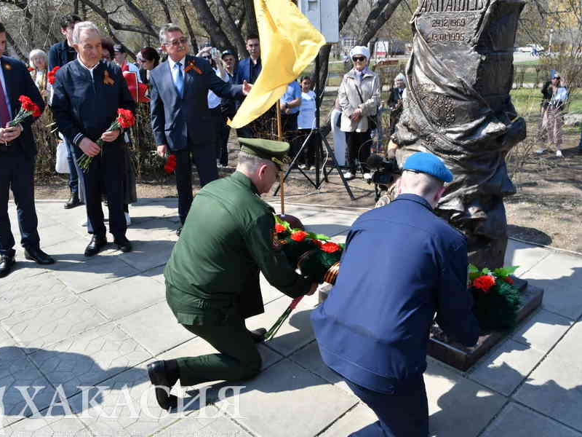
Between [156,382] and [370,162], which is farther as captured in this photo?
[370,162]

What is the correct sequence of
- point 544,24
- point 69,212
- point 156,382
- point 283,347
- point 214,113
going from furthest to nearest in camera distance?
point 544,24, point 214,113, point 69,212, point 283,347, point 156,382

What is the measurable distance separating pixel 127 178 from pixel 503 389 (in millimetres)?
4575

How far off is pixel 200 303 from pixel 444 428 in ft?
4.97

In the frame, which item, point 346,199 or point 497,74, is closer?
point 497,74

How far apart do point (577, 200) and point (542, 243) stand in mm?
2177

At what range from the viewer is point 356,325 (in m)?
2.05

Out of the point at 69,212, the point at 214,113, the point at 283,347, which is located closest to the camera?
the point at 283,347

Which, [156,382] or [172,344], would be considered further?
[172,344]

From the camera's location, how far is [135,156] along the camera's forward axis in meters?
7.94

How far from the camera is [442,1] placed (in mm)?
3531

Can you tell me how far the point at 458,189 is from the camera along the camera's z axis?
371cm

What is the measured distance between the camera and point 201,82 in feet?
16.7

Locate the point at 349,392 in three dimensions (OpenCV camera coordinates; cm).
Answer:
(36, 106, 292)

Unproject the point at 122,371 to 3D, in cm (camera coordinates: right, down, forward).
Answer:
(-111, 100, 314)

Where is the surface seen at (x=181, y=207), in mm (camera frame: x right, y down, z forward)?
(-1264, -130, 5509)

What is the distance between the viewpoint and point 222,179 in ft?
9.44

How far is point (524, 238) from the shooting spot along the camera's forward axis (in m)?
5.33

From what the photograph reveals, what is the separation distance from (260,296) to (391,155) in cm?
176

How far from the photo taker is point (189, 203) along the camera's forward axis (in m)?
5.57

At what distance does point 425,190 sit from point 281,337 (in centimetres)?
181

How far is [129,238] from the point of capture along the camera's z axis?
5.49 meters

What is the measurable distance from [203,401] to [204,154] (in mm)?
3119
